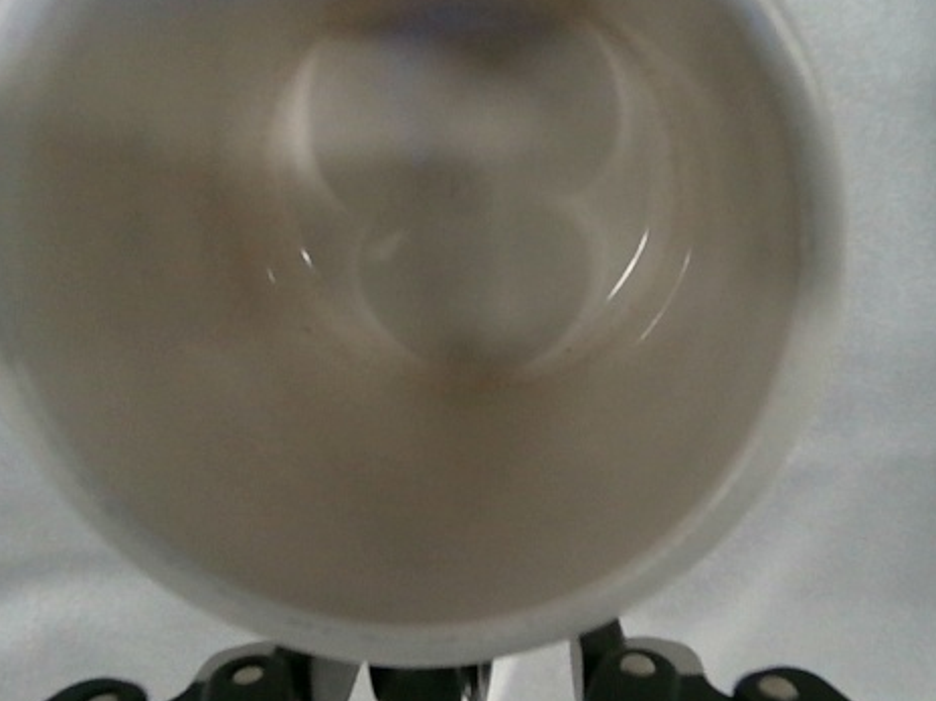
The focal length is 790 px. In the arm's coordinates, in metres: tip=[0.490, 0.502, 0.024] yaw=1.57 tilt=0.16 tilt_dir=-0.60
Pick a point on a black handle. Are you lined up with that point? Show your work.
Black handle: at (425, 695)
Where the gripper would land: (462, 596)
Offset right in the picture ≈ -0.001 m
Offset up in the picture ≈ 0.005 m, after correcting for the viewing angle (in raw pixels, the point is below the landing spot)
Picture right, in the arm's axes = (cos(yaw), sin(yaw)) = (cos(1.57), sin(1.57)) = (0.001, 1.000)
Picture up, in the arm's axes = (-sin(yaw), cos(yaw)) = (-1.000, 0.001)
Move = offset right × picture right + offset up × picture up = -0.001 × (0.001, 1.000) + 0.005 × (-1.000, 0.001) = (-0.005, -0.001) m
New position = tip + move = (0.490, 0.502) + (-0.005, -0.001) = (0.485, 0.501) m
Distance to move = √((-0.005)² + (-0.001)²) = 0.005 m
Lined up (within 0.02 m)? 0.005 < 0.02, so yes
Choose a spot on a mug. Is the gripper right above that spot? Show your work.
Mug: at (411, 229)
Where the gripper would land: (462, 596)
Offset right in the picture ≈ -0.010 m
Offset up in the picture ≈ 0.075 m
Picture right, in the arm's axes = (cos(yaw), sin(yaw)) = (cos(1.57), sin(1.57)) = (0.001, 1.000)
Picture up, in the arm's axes = (-sin(yaw), cos(yaw)) = (-1.000, 0.001)
Move = offset right × picture right + offset up × picture up = -0.010 × (0.001, 1.000) + 0.075 × (-1.000, 0.001) = (-0.075, -0.010) m
New position = tip + move = (0.490, 0.502) + (-0.075, -0.010) = (0.415, 0.492) m
Distance to move = √((-0.075)² + (-0.010)²) = 0.076 m
Lined up (within 0.02 m)? 0.076 ≥ 0.02, so no
